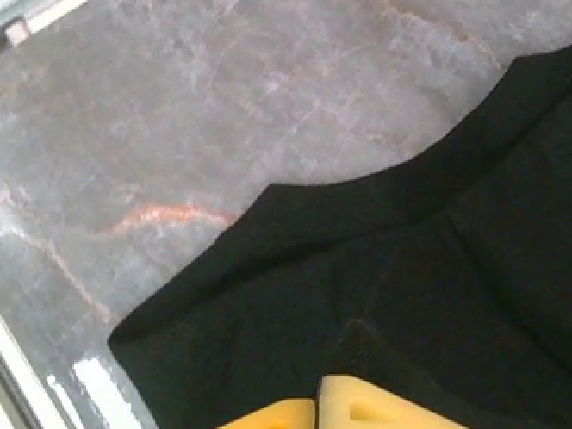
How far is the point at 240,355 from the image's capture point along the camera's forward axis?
0.28 meters

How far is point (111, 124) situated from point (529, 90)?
187mm

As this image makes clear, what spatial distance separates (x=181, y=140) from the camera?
301mm

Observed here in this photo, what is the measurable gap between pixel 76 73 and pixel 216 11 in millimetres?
69

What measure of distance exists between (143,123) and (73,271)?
71mm

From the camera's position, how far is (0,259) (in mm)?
298

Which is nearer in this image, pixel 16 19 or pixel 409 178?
pixel 409 178

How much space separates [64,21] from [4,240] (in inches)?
4.03

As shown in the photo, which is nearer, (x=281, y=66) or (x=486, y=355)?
(x=486, y=355)

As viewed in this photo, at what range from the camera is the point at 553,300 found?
0.926ft

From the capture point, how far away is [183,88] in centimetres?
30.3

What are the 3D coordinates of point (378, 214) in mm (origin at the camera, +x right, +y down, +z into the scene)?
(40, 0, 292)

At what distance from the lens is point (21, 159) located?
0.30m

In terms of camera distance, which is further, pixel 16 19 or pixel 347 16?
pixel 16 19

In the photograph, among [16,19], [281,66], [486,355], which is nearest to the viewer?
[486,355]

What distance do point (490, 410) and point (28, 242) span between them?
20.7 cm

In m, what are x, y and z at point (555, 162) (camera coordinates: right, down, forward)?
(0.117, -0.023, 0.289)

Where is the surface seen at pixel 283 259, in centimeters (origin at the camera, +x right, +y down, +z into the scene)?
(-0.1, 1.9, 29.0)

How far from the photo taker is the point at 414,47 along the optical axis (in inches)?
11.85

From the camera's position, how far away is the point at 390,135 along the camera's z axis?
297 mm

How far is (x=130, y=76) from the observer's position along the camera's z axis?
30.5cm

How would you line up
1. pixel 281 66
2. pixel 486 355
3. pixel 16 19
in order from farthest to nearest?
pixel 16 19, pixel 281 66, pixel 486 355

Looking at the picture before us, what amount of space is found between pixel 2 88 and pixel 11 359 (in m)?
0.12
